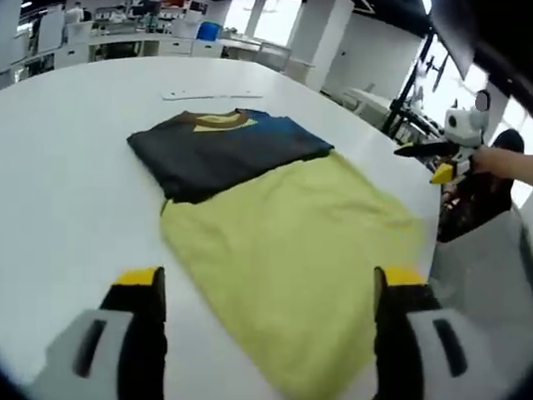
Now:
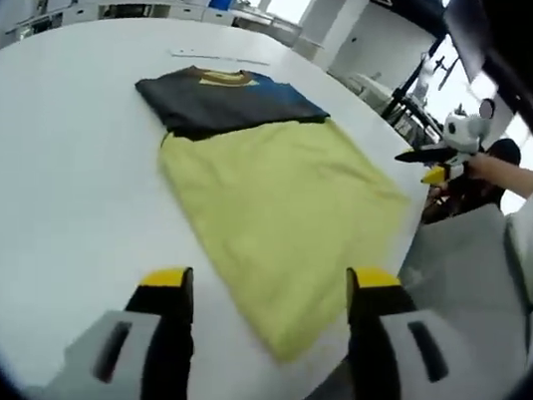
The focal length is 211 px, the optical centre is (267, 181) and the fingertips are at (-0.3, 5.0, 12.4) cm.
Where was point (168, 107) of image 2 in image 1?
[165, 167]
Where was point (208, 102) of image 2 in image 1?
[206, 153]
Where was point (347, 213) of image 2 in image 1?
[364, 256]
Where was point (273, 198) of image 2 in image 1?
[286, 256]
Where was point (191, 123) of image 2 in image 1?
[191, 184]
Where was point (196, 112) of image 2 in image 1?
[195, 169]
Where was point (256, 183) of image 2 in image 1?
[267, 242]
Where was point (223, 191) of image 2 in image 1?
[233, 257]
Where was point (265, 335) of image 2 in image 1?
[293, 396]
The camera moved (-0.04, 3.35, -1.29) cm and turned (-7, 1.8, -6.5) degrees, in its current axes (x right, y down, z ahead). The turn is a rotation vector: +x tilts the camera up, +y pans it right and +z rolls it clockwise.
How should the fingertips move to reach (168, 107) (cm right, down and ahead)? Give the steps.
Match in image 1: (165, 167)
Lens distortion: too large to triangulate
Depth: about 23.1 cm
Right of the camera: about -12.3 cm
Down from the camera: about -9.3 cm
From the fingertips = (right, down, depth) - fingertips = (-12.3, -9.3, 23.1) - (-0.3, 5.0, 12.4) = (-12.0, -14.3, 10.7) cm
Between the fingers? no
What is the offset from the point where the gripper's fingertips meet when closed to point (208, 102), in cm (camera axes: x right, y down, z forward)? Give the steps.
Match in image 1: (206, 153)
Lens distortion: too large to triangulate
Depth: about 28.2 cm
Right of the camera: about -8.5 cm
Down from the camera: about -11.5 cm
From the fingertips = (right, down, depth) - fingertips = (-8.5, -11.5, 28.2) - (-0.3, 5.0, 12.4) = (-8.2, -16.5, 15.8) cm
Between the fingers? no
